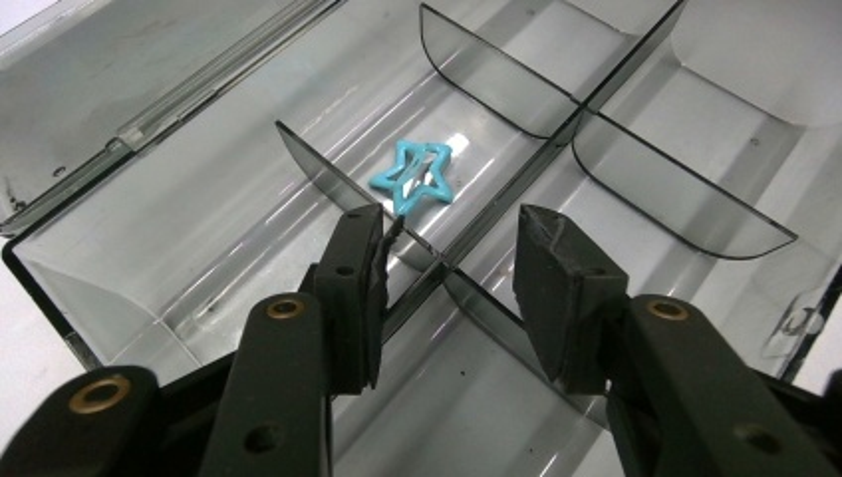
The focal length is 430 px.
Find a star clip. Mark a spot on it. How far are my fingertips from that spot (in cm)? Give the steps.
Where the fingertips would meet: at (458, 267), depth ≈ 11.4 cm
Star clip: at (398, 181), depth ≈ 13.2 cm
Ahead = object depth − fingertip depth = 13.2 − 11.4 = 1.8 cm
Right of the fingertips ≈ -1.7 cm
Down from the fingertips ≈ -2.5 cm
Distance = √(ahead² + right² + down²) = √(1.8² + (-1.7)² + (-2.5)²) = 3.5 cm
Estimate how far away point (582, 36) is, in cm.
15.9
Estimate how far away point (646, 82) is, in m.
0.15
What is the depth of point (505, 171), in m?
0.14
